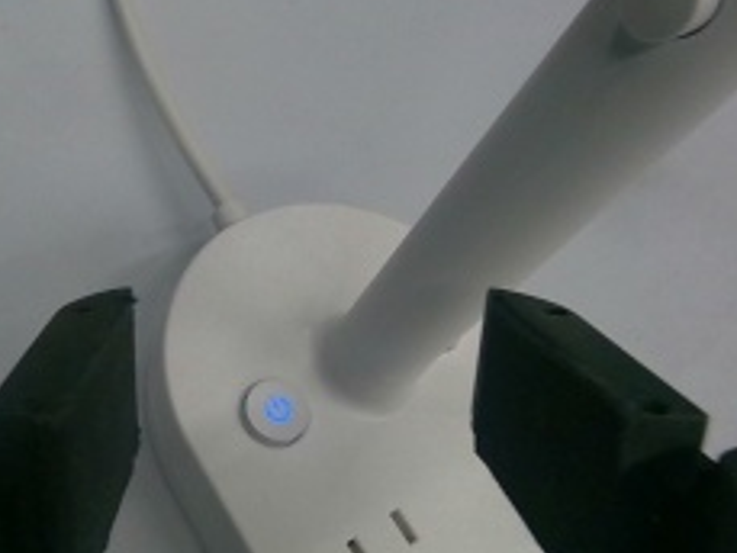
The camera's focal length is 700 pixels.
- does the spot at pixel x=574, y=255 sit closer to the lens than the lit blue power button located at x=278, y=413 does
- no
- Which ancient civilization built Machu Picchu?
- Machu Picchu was built by the Inca, in the 15th century.
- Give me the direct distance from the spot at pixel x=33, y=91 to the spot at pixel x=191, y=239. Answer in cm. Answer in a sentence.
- Taking depth into account, the spot at pixel x=33, y=91 and the spot at pixel x=191, y=239 are 7.4 cm apart.
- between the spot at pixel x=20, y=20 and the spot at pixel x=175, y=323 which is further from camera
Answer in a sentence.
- Ranking the spot at pixel x=20, y=20 and the spot at pixel x=175, y=323 by depth, the farther comes out as the spot at pixel x=20, y=20.
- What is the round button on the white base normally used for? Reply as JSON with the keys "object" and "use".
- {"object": "round button", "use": "turning the device on or off"}
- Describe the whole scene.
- A white device with a rounded base and a thick slanted post sits on a pale surface, with a white cable running from its back. A round button with a glowing blue symbol and two narrow slots are on the base. Dark gripper fingers come in from the left and right edges.
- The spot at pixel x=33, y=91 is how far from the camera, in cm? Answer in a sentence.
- The spot at pixel x=33, y=91 lies at roughly 21.5 cm from the camera.
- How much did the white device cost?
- Can't tell from the photo.
